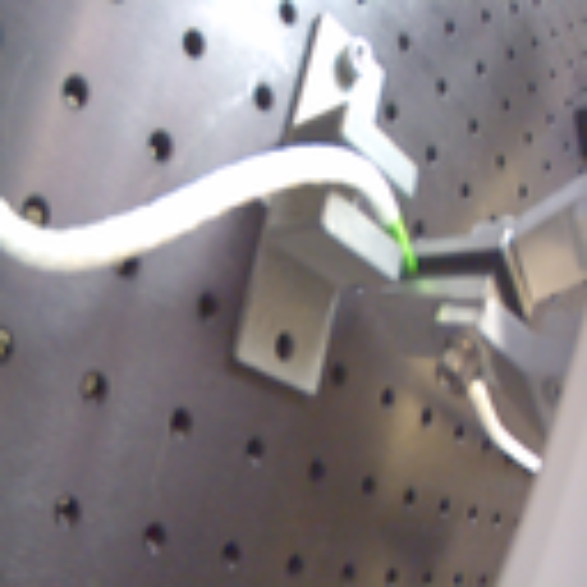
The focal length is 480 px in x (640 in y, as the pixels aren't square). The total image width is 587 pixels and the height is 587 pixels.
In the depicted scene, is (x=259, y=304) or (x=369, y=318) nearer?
(x=259, y=304)

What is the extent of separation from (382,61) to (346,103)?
55 millimetres

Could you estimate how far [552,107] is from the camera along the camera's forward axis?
0.251 m

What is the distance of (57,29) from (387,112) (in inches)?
4.65

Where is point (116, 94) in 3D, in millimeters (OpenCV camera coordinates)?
(-45, -38, 110)

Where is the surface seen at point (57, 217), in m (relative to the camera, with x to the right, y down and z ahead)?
(-0.056, -0.014, 0.103)

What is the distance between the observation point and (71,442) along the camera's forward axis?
10.6 centimetres

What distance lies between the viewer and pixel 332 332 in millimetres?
153

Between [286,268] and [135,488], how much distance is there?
62 millimetres

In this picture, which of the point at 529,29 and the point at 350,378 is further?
the point at 529,29

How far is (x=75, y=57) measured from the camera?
0.339 ft

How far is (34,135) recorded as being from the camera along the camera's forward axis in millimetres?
99

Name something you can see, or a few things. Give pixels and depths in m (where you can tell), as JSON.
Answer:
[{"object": "cable", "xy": [162, 227]}, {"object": "green band", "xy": [405, 240]}, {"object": "fixture", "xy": [304, 286], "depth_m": 0.141}]

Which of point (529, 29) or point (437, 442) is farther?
point (529, 29)

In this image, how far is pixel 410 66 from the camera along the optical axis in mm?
173

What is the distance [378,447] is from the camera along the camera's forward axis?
16.6 centimetres

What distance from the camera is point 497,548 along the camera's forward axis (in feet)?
0.731

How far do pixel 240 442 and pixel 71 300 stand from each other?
56mm
